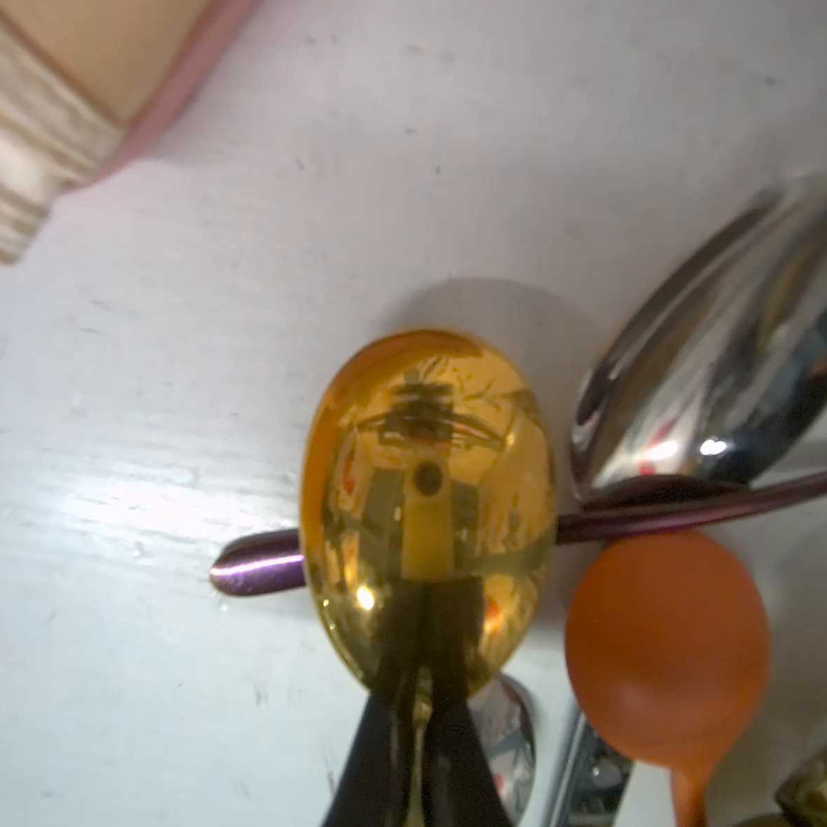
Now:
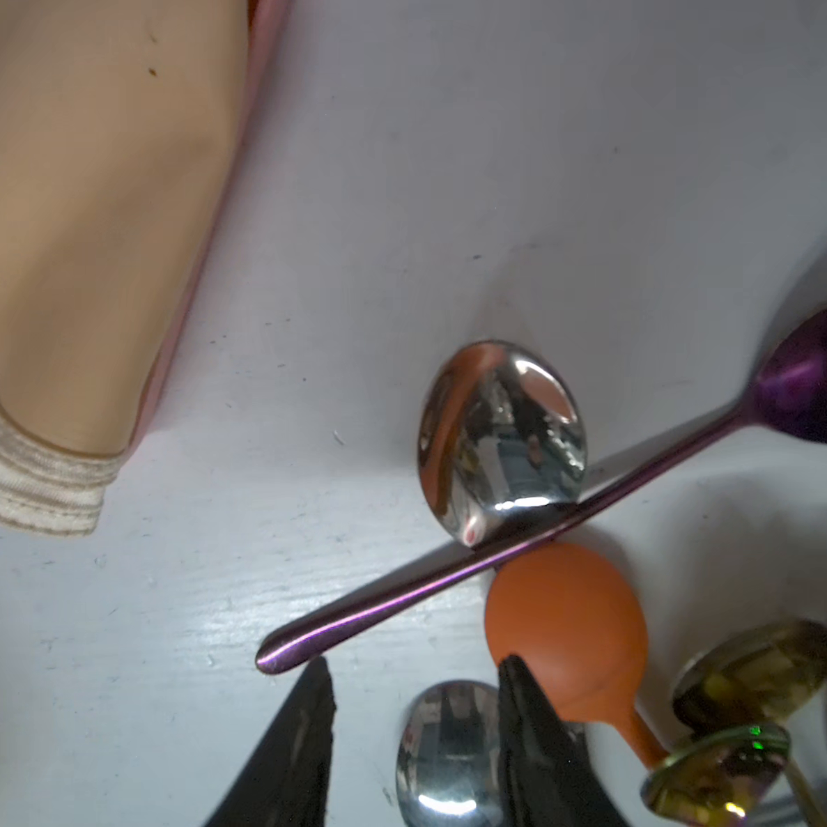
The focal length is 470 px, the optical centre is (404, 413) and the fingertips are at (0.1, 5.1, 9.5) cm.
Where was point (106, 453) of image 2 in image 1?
[98, 98]
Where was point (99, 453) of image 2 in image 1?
[84, 88]
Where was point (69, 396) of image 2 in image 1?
out of view
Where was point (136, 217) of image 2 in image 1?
out of view
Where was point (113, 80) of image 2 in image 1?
out of view
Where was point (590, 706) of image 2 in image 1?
[678, 753]
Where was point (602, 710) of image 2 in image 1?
[688, 761]
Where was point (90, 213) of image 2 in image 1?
out of view
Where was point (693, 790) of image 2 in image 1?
out of view
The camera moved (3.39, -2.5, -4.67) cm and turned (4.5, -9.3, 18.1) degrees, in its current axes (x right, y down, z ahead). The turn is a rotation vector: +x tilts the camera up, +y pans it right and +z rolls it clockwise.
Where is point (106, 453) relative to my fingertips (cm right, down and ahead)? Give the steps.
Same point in image 1: (98, 98)
Lens distortion: small
With the camera's turn undone = (98, 98) rotated by (-4.5, 9.3, -18.1) degrees = (141, 258)
Disparity in y = 258 − 453 = -195 px
Pixels from centre = 258 − 413 = -155 px
Depth = (focal length × move down − pixels from centre × move ahead) ÷ disparity = (470 × (-2.5) − (-155) × (-4.67)) ÷ (-195) = (-1175 − 723.85) ÷ (-195) = -1898.85 ÷ (-195) = 9.7 cm
Right of the camera = (x − centre x) × depth ÷ focal length = (106 − 404) × 9.7 ÷ 470 = -6.2 cm
Down from the camera = (y − centre y) × depth ÷ focal length = (453 − 413) × 9.7 ÷ 470 = 0.8 cm
Offset = (right, down, depth) − fingertips = (-6.2, 0.8, 9.7) − (0.1, 5.1, 9.5) = (-6.3, -4.3, 0.2) cm
Between the fingers? no
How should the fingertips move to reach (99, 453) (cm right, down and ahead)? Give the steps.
Same point in image 1: (84, 88)
Lens distortion: small
With the camera's turn undone = (84, 88) rotated by (-4.5, 9.3, -18.1) degrees = (128, 255)
Disparity in y = 255 − 453 = -198 px
Pixels from centre = 255 − 413 = -158 px
Depth = (focal length × move down − pixels from centre × move ahead) ÷ disparity = (470 × (-2.5) − (-158) × (-4.67)) ÷ (-198) = (-1175 − 737.86) ÷ (-198) = -1912.86 ÷ (-198) = 9.7 cm
Right of the camera = (x − centre x) × depth ÷ focal length = (99 − 404) × 9.7 ÷ 470 = -6.3 cm
Down from the camera = (y − centre y) × depth ÷ focal length = (453 − 413) × 9.7 ÷ 470 = 0.8 cm
Offset = (right, down, depth) − fingertips = (-6.3, 0.8, 9.7) − (0.1, 5.1, 9.5) = (-6.4, -4.3, 0.2) cm
Between the fingers? no
